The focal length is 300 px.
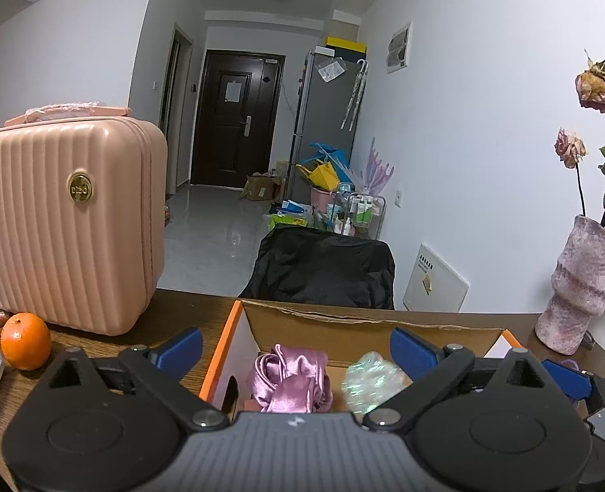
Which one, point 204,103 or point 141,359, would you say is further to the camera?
point 204,103

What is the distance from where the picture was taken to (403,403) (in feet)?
0.213

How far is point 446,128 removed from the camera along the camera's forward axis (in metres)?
1.233

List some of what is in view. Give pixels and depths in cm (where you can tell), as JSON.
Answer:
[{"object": "wooden table", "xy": [97, 349], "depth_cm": 26.6}, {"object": "cardboard box", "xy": [339, 337], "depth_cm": 31.2}, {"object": "pink satin cloth", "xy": [291, 381], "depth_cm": 16.7}, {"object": "pink ribbed suitcase", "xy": [64, 232], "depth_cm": 22.3}, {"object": "orange", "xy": [26, 341]}]

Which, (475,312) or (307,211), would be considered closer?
(475,312)

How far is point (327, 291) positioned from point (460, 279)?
0.524 meters

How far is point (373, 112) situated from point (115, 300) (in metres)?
2.407

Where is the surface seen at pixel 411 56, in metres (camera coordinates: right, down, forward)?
(0.700, -1.215, 1.563)

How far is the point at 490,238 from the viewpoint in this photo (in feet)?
3.023

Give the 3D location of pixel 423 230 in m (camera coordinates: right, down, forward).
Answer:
(0.594, -0.081, 1.407)

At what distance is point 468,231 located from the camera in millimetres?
1056

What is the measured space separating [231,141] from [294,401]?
458.4 cm

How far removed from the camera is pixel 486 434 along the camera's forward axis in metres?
0.045

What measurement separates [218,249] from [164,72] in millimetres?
1999

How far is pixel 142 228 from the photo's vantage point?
0.929ft

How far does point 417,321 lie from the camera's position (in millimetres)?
422

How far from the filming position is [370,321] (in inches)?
11.89

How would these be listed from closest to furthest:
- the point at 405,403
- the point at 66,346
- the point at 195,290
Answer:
the point at 405,403 < the point at 66,346 < the point at 195,290
